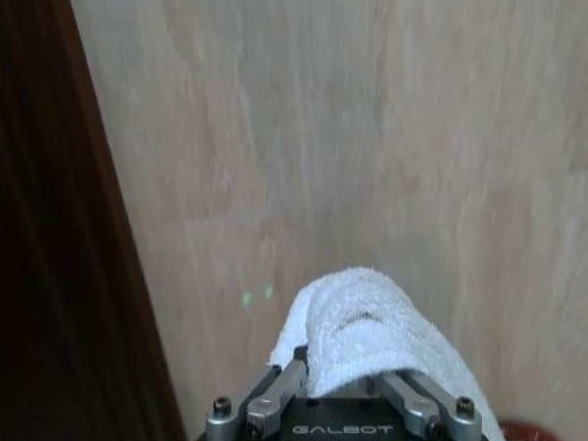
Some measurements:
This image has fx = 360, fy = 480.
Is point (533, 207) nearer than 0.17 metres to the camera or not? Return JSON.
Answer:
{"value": false}
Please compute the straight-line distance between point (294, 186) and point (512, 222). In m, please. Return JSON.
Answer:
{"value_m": 0.18}
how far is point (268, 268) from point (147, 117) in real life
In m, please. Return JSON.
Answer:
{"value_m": 0.15}
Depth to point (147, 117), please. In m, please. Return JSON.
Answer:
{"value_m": 0.32}
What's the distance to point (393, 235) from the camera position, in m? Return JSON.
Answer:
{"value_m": 0.31}
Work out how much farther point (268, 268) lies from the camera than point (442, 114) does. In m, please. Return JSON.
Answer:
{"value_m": 0.07}
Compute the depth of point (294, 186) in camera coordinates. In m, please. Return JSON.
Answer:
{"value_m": 0.31}
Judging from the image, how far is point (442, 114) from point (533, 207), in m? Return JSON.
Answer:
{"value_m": 0.10}
